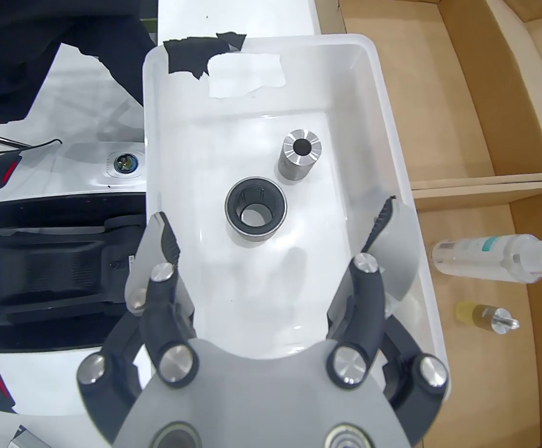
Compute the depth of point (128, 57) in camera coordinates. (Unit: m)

Roughly 0.44m.

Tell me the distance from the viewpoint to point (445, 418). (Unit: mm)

About 239mm from the camera.

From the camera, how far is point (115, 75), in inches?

Its depth is about 20in.

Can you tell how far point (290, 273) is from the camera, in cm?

Roughly 26cm.

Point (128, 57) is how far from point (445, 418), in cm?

Estimated: 78cm.

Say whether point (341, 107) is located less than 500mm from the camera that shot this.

Yes.

